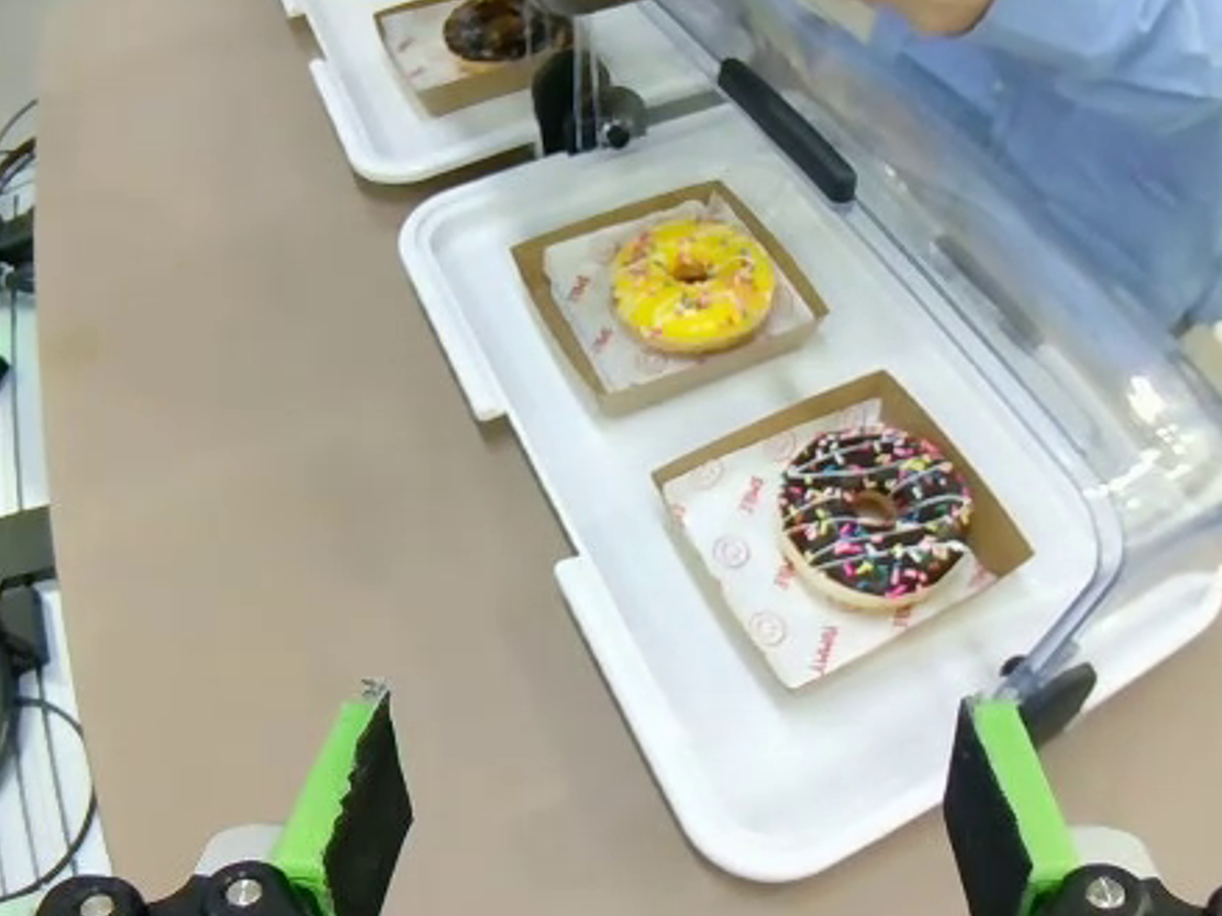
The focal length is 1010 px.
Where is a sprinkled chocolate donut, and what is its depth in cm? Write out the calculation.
Location: (875, 508)
Opposite edges: (780, 519), (970, 519)
Apparent span = 970 - 780 = 190 px
Real span ≈ 9.1 cm
Depth = focal length × real span / apparent span = 1010 × 9.1 / 190 = 48.4 cm
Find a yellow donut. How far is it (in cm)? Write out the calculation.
Location: (694, 282)
Opposite edges: (612, 295), (775, 279)
Apparent span = √((775 - 612)² + (295 - 279)²) = 164 px
Real span ≈ 9.2 cm
Depth = focal length × real span / apparent span = 1010 × 9.2 / 164 = 56.7 cm
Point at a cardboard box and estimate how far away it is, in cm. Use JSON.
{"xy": [694, 368], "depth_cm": 53.3}
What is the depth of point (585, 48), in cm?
58.2
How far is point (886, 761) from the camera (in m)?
0.413
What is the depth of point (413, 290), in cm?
60.9
